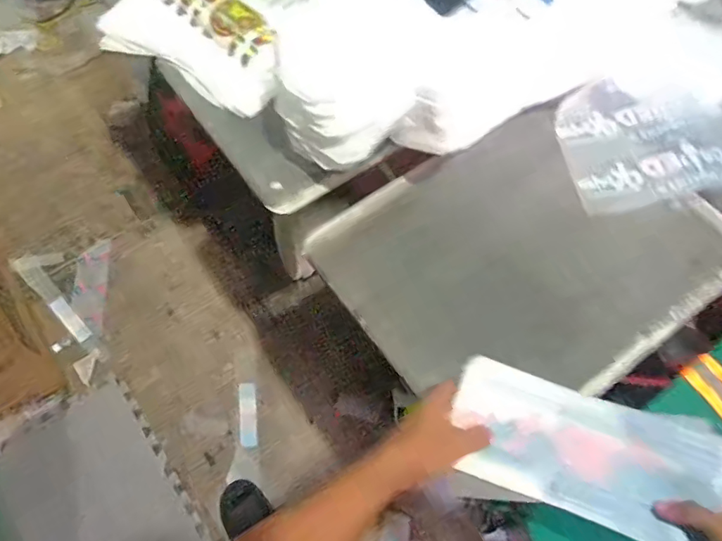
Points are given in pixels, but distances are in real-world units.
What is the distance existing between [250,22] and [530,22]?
478 millimetres

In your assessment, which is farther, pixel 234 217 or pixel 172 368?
pixel 234 217

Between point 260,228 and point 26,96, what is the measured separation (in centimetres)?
119.5

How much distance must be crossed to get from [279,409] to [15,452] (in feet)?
2.537

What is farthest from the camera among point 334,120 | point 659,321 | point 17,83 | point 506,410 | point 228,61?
point 17,83

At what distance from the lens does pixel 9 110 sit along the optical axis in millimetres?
1835

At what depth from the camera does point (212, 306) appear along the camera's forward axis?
5.190 feet

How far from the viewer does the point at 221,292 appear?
162.4cm

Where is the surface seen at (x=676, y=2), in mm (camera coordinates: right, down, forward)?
(523, -450, 921)

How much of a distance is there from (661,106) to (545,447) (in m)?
0.654

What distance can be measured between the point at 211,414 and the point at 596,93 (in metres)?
1.218

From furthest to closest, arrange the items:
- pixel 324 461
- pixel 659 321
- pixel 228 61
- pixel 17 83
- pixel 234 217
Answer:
pixel 17 83
pixel 234 217
pixel 324 461
pixel 228 61
pixel 659 321

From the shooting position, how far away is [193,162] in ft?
5.496

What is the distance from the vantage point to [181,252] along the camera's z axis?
1.627 metres

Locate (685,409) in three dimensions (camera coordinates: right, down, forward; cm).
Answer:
(42.1, 18.4, 71.8)

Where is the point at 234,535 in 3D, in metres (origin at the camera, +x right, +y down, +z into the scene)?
(-0.337, 0.702, 1.291)

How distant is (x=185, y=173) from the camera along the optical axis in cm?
168.6

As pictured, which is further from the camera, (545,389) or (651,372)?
(651,372)

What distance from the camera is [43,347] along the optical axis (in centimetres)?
139.3

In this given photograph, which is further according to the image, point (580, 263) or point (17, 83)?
point (17, 83)

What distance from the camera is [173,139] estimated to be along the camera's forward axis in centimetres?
167.3

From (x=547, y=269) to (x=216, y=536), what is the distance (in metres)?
1.070

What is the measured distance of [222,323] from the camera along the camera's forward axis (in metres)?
1.557
